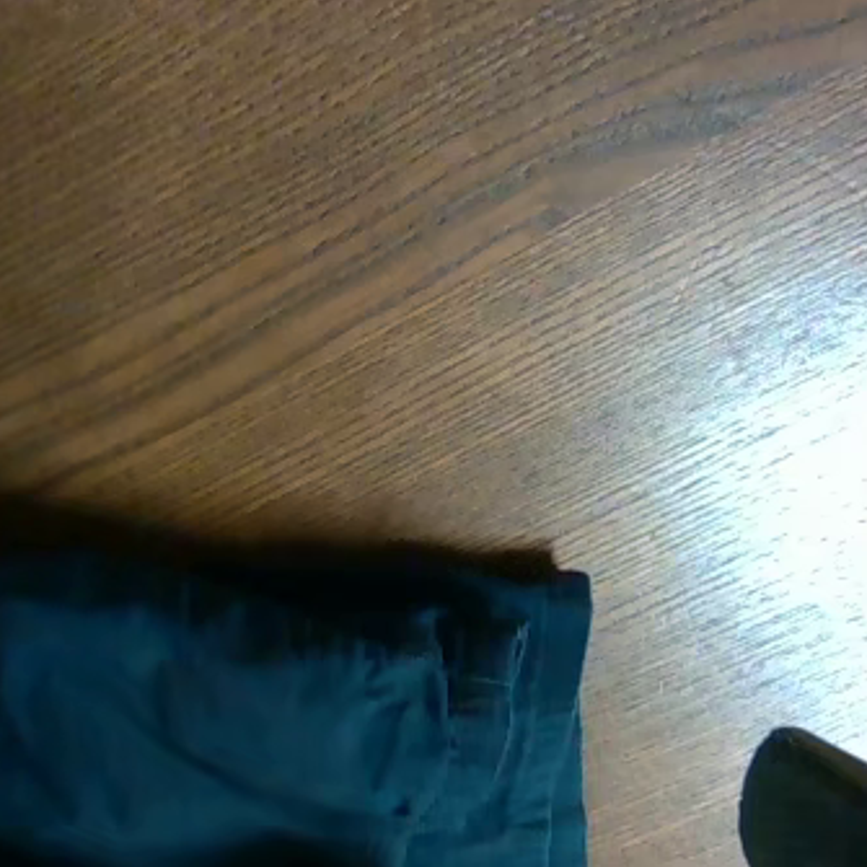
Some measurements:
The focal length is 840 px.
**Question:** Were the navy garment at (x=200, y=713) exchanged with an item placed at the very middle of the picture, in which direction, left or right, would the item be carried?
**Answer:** left

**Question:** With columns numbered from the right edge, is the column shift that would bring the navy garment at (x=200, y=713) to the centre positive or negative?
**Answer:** negative

